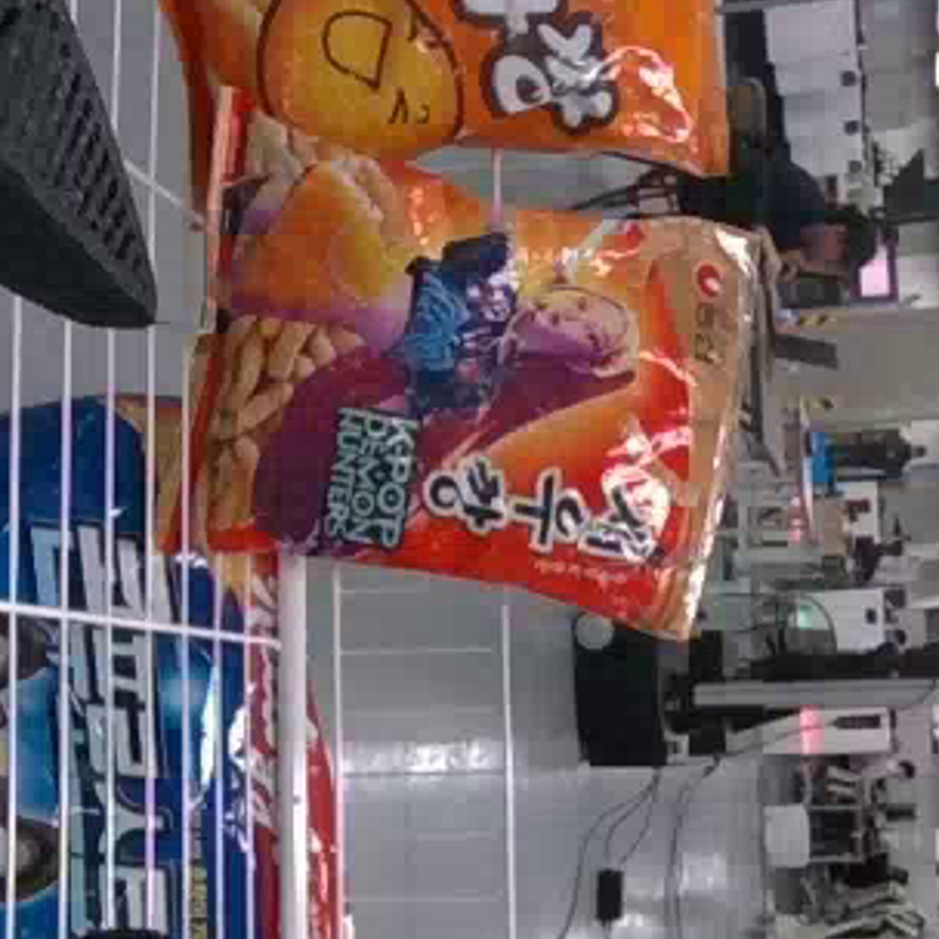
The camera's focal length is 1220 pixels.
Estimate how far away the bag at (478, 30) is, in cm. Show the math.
Real size ≈ 21.1 cm
Opposite edges: (177, 30), (715, 30)
Size in pixels = 715 - 177 = 538 px
Distance from the camera = focal length × real size / size in pixels = 1220 × 21.1 / 538 = 47.8 cm
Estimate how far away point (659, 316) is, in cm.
47.5
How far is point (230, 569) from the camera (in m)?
0.498
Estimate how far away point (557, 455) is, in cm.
46.3
